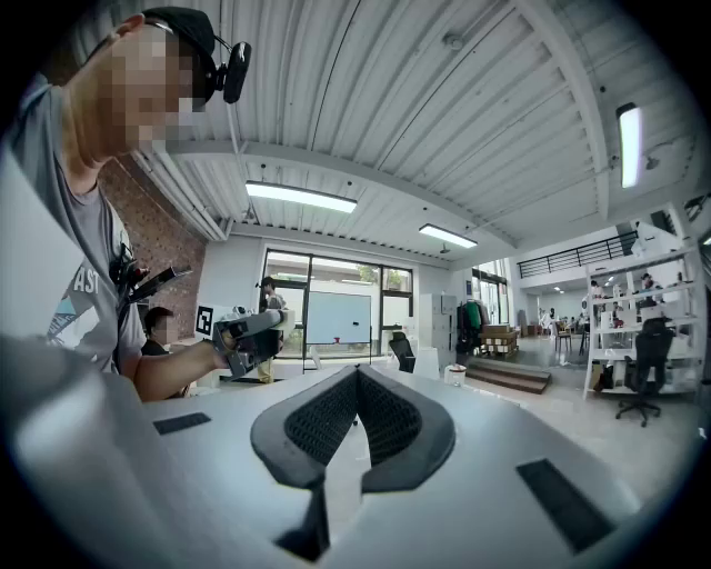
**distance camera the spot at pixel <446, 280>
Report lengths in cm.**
From where the picture was taken, the spot at pixel <446, 280> is about 431.7 cm away.

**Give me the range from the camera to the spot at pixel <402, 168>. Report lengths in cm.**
From the lens, the spot at pixel <402, 168> is about 165.3 cm away.

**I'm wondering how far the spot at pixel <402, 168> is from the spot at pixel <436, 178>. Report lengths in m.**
Taking depth into account, the spot at pixel <436, 178> and the spot at pixel <402, 168> are 0.453 m apart.

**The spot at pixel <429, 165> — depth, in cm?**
Looking through the camera, the spot at pixel <429, 165> is about 155.0 cm away.

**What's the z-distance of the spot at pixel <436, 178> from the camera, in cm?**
The spot at pixel <436, 178> lies at roughly 173.8 cm from the camera.

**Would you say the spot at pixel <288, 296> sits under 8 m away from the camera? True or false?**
true

